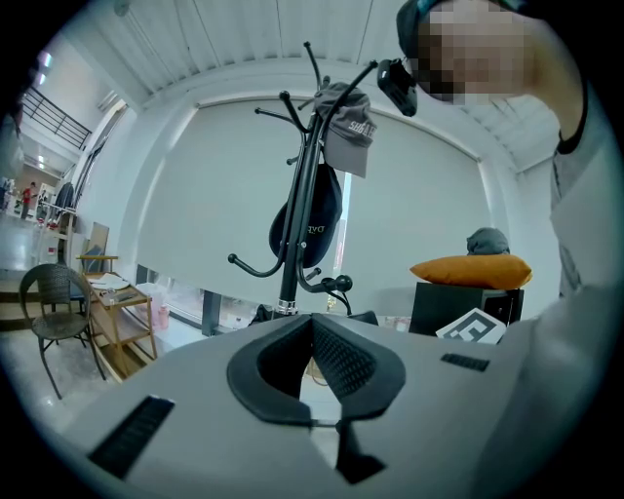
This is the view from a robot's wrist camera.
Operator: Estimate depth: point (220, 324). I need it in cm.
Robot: 94.6 centimeters
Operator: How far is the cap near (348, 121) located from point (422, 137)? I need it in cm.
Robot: 151.0 centimeters
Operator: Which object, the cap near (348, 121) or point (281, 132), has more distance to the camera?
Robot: point (281, 132)
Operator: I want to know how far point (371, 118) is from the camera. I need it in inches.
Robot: 41.3 inches
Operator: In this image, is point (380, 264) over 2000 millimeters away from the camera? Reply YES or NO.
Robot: NO
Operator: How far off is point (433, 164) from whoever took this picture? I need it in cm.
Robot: 101.3 centimeters
